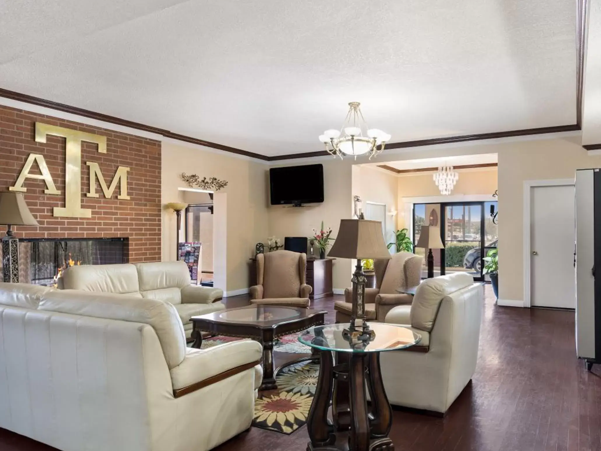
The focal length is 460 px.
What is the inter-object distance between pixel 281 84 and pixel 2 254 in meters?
3.54

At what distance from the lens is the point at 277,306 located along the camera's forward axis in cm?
452

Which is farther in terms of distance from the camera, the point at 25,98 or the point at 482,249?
the point at 482,249

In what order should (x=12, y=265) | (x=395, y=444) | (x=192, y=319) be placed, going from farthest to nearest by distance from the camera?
(x=12, y=265) > (x=192, y=319) > (x=395, y=444)

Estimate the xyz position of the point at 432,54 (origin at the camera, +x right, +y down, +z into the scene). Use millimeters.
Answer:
(1140, -1462, 3855)

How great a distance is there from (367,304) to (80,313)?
10.3ft

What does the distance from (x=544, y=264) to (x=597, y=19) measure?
4938mm

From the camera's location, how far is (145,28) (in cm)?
359

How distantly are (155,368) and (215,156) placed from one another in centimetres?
627

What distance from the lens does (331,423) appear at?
107 inches

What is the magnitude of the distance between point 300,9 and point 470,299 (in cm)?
235

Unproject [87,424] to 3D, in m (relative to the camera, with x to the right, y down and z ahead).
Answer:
(-1.04, 0.99, 2.37)

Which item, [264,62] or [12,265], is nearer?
[264,62]

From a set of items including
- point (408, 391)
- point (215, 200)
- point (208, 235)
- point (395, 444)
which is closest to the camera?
point (395, 444)

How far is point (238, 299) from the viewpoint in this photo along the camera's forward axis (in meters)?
7.91

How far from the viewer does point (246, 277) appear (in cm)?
878

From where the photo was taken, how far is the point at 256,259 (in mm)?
6821

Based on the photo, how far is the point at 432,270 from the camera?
23.9ft

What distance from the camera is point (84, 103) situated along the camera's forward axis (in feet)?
18.9

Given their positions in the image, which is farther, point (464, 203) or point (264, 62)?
point (464, 203)

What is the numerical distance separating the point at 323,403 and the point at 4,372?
181cm

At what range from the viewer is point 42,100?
5.63m

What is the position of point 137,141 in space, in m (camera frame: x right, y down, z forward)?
(-2.31, -1.20, 6.87)
